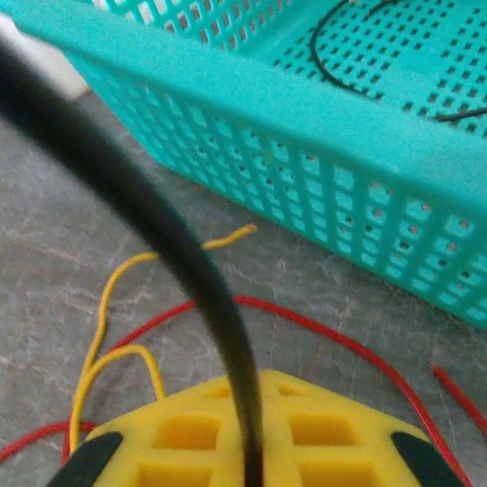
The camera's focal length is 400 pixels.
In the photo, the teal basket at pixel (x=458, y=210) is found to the right of the gripper.
